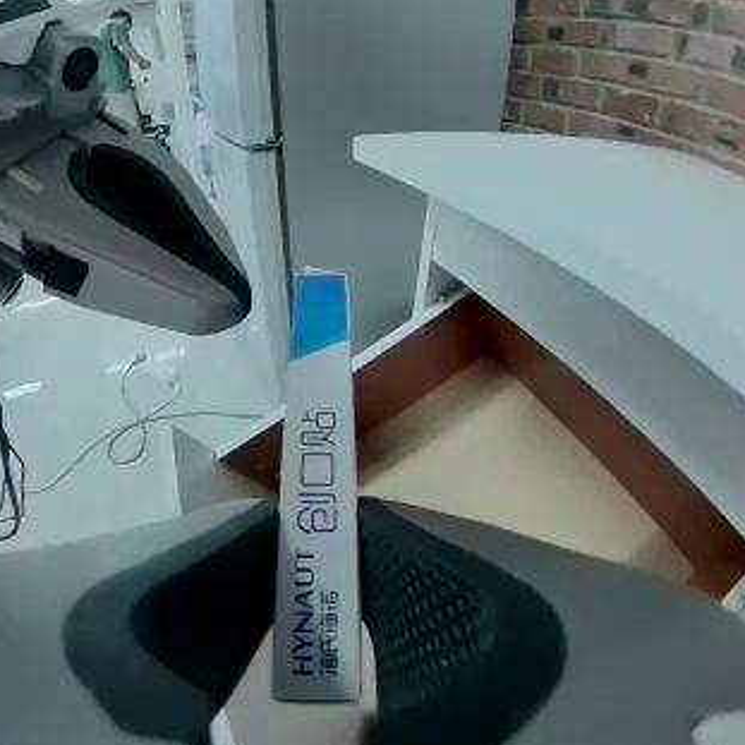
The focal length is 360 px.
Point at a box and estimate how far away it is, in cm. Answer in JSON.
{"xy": [312, 516], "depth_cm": 10.1}
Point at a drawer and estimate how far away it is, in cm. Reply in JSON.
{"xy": [518, 434], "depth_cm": 30.1}
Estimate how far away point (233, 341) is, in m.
1.20
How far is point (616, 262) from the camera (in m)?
0.09
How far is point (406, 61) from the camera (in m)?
0.53
